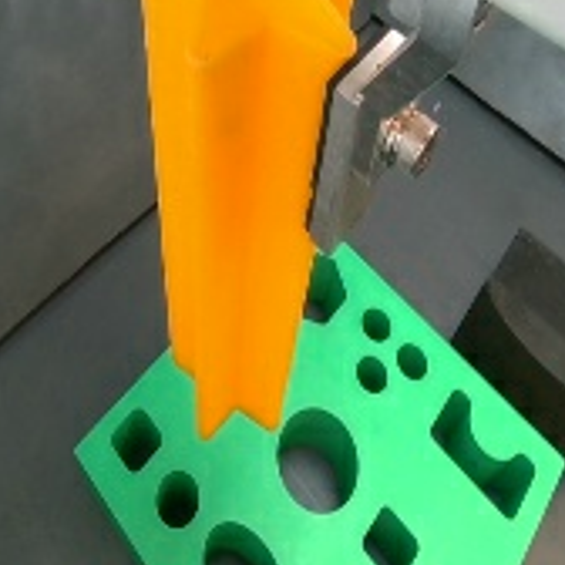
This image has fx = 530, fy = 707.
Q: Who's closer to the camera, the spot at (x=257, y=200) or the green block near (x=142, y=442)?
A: spot at (x=257, y=200)
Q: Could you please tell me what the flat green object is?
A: A board with variously shaped holes.
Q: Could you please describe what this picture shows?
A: A long orange piece with a notched end is held by a metal gripper above a green board with holes of various shapes, on a dark grey surface.
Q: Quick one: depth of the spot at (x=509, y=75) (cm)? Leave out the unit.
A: 58.4
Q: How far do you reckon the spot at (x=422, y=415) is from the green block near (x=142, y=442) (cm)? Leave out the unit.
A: 19.6
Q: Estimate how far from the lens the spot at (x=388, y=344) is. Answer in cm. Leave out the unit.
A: 39.5
